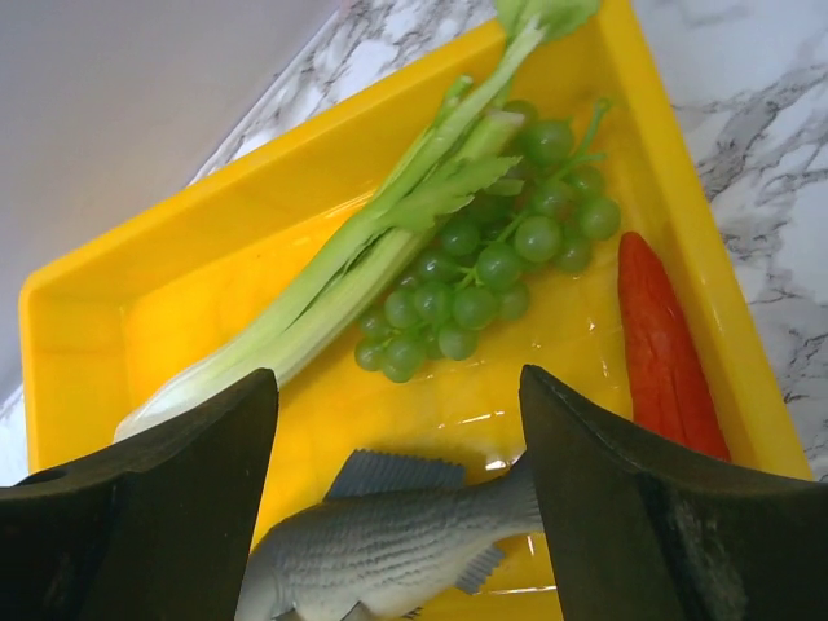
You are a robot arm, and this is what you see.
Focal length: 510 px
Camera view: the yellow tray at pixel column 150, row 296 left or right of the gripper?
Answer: For the yellow tray at pixel column 150, row 296, it's left.
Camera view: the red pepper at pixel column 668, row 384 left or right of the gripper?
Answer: For the red pepper at pixel column 668, row 384, it's right.
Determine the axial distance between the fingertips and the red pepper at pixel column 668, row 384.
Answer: That'd be 2.1 centimetres.
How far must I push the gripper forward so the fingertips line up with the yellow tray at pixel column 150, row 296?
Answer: 15.6 centimetres ahead.
